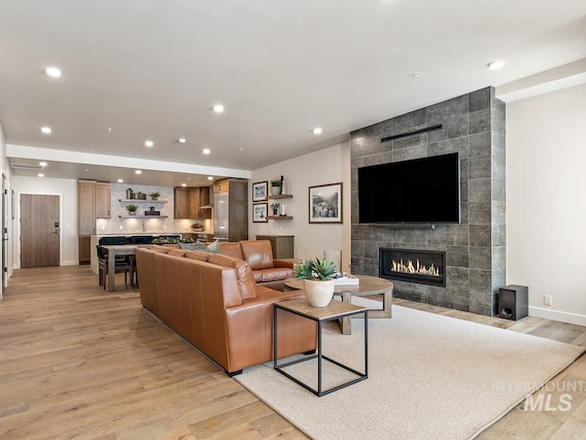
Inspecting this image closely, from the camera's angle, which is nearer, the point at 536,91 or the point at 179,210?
the point at 536,91

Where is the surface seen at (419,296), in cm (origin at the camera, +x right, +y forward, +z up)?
(183, 513, -110)

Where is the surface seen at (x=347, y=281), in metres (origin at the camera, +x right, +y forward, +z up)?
(0.61, 3.93, -0.69)

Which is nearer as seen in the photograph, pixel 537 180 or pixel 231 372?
pixel 231 372

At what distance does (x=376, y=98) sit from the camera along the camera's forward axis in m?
4.57

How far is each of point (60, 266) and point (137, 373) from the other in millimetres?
8544

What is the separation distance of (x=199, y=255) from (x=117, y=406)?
1525 mm

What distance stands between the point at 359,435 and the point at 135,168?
25.1ft

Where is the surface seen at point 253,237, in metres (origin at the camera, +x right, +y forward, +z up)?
(-1.09, 9.62, -0.48)

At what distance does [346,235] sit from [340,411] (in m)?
4.79

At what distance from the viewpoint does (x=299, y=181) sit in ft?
26.4

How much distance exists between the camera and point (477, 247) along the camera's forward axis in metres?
4.47

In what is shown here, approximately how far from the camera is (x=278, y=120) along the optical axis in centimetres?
544

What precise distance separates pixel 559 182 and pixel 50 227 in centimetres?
1127

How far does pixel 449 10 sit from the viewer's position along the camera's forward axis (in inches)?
108

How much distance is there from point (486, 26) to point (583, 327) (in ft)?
11.0

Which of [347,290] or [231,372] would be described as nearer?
[231,372]

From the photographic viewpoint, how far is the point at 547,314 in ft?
14.0

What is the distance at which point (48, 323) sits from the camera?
4038mm

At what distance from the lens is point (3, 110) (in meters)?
4.65

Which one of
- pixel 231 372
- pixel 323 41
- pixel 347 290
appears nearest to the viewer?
pixel 231 372

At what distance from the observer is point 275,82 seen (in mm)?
4019

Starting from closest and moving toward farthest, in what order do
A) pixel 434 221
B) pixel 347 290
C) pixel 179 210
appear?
pixel 347 290 → pixel 434 221 → pixel 179 210
